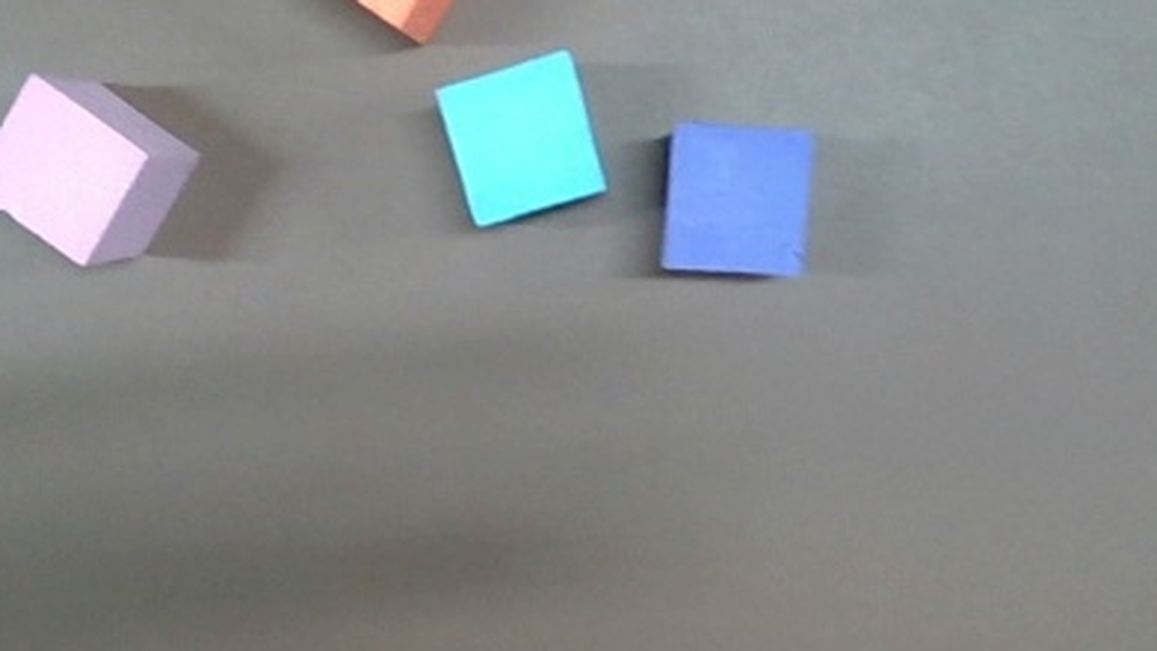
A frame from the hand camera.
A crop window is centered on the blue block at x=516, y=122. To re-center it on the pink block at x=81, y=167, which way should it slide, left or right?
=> left
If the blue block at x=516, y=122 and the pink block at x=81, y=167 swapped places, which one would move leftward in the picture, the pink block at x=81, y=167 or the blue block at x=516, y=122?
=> the blue block
